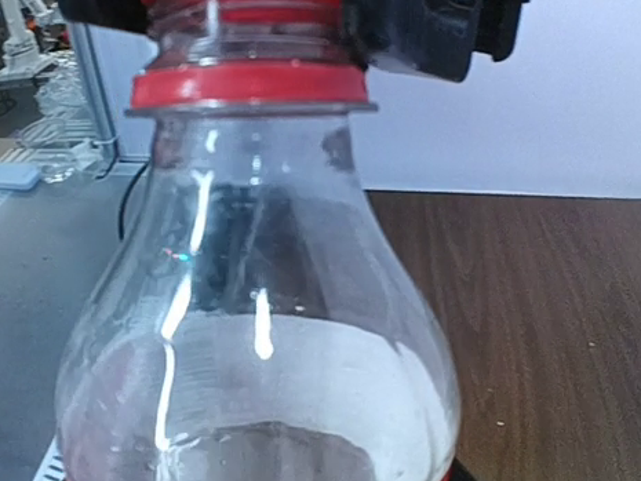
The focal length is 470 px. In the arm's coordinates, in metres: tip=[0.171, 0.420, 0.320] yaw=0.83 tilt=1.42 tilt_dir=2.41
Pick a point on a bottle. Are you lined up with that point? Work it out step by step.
Bottle: pixel (258, 364)
Spot straight below the gripper: (265, 432)
Gap right in the picture ≈ 0.002 m
Gap up in the picture ≈ -0.013 m, after correcting for the viewing angle (in raw pixels, the point is above the landing spot)
Picture right, in the arm's axes = (cos(yaw), sin(yaw)) = (cos(0.83), sin(0.83)) = (0.675, 0.738)
Picture up, in the arm's axes = (-sin(yaw), cos(yaw)) = (-0.738, 0.675)
Move = gap right * picture right + gap up * picture up = 0.002 * (0.675, 0.738) + (-0.013) * (-0.738, 0.675) = (0.011, -0.007) m
Target = tip + move = (0.171, 0.420) + (0.011, -0.007) = (0.182, 0.413) m
Length of the move = sqrt(0.011^2 + (-0.007)^2) = 0.013 m
Lined up (within 0.02 m)? 0.013 < 0.02, so yes
